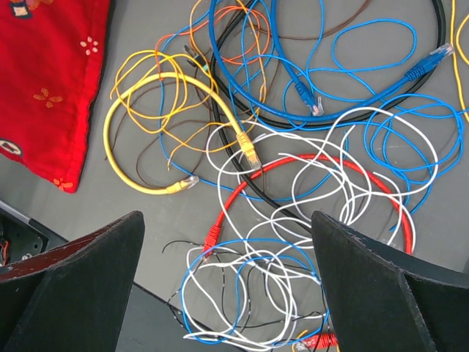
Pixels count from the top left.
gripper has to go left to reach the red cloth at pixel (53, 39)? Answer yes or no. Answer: yes
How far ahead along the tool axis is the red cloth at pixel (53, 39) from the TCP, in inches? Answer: 11.3 inches more.
